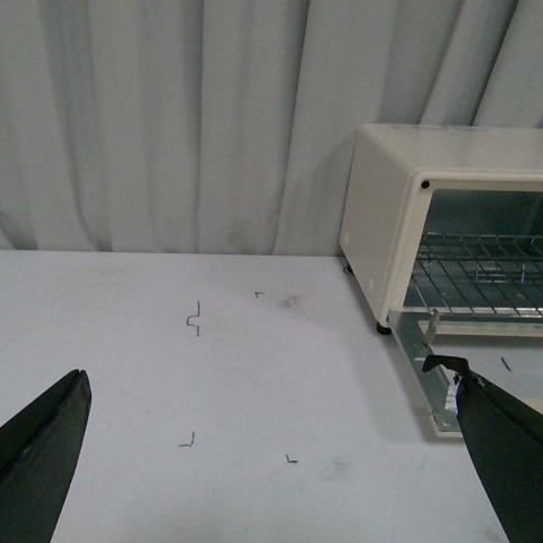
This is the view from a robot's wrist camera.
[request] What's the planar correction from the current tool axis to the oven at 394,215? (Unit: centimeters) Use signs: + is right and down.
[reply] (15.9, 9.9)
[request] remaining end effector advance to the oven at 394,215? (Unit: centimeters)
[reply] 33.6
